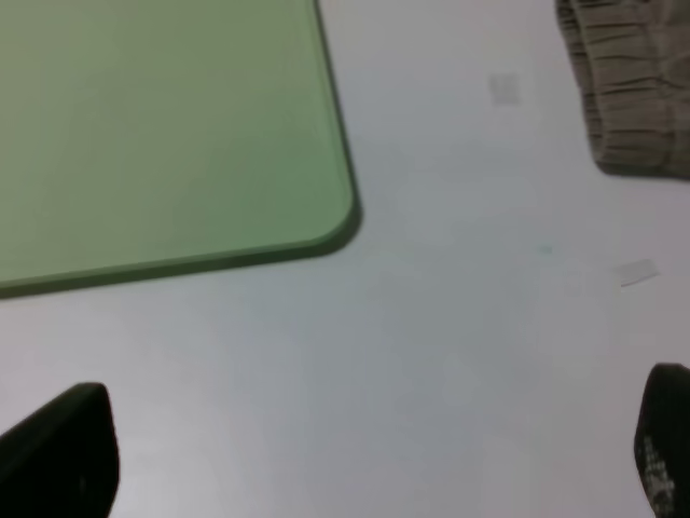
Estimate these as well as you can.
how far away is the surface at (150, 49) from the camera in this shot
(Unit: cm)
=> Approx. 47.9 cm
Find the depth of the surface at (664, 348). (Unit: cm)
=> Approx. 36.7 cm
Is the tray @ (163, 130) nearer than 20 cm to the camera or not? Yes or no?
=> No
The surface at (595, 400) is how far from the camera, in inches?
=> Approx. 13.9 in
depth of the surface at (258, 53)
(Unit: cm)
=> Approx. 47.8 cm
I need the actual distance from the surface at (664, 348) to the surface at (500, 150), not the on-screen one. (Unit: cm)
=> Approx. 16.0 cm
